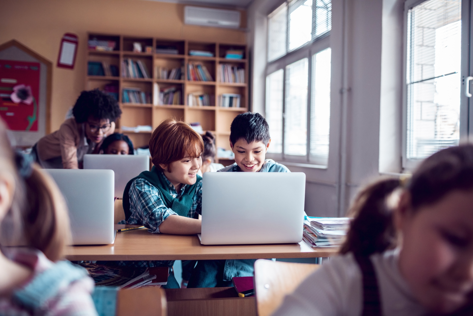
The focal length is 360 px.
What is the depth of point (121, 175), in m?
1.981
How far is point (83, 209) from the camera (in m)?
1.177
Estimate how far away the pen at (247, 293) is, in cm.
134.5
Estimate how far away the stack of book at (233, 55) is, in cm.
498.4
